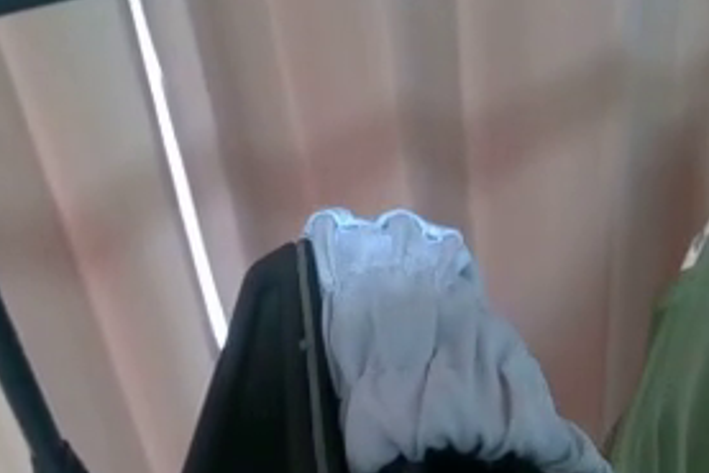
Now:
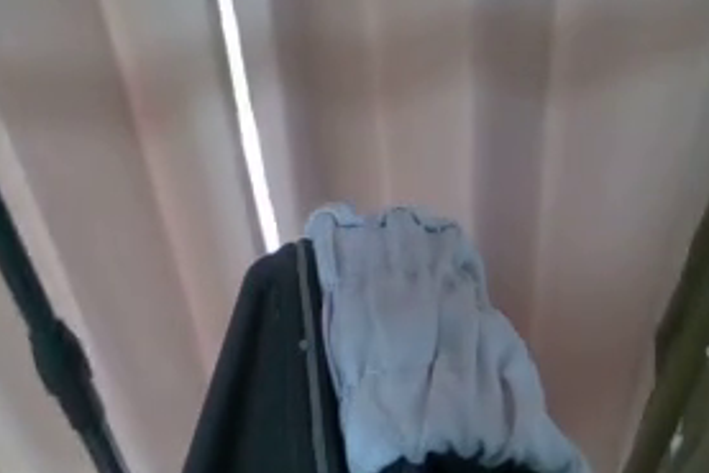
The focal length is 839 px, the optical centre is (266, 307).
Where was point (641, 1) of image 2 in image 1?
[539, 86]
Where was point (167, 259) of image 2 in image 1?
[123, 402]
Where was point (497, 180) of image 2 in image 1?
hidden
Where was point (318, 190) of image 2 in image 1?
hidden
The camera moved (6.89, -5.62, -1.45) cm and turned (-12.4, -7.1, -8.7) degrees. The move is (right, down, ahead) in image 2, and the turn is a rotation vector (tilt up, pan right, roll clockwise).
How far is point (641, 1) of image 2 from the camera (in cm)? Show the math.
Same point in image 1: (539, 86)
Lens distortion: small
Without the rotation = (539, 86) rotated by (12.4, 7.1, 8.7) degrees = (739, -81)
Disparity in x = 739 − 641 = 98 px
Pixels from centre = 739 − 266 = 473 px
Depth = (focal length × move right − pixels from centre × move ahead) / disparity = (839 × 6.89 − 473 × (-1.45)) / 98 = (5780.71 − (-685.85)) / 98 = 6466.56 / 98 = 66.0 cm
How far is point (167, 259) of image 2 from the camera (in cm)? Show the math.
Same point in image 1: (123, 402)
Lens distortion: small
Without the rotation = (123, 402) rotated by (12.4, 7.1, 8.7) degrees = (229, 205)
Disparity in x = 229 − 167 = 62 px
Pixels from centre = 229 − 266 = -37 px
Depth = (focal length × move right − pixels from centre × move ahead) / disparity = (839 × 6.89 − (-37) × (-1.45)) / 62 = (5780.71 − 53.65) / 62 = 5727.06 / 62 = 92.4 cm
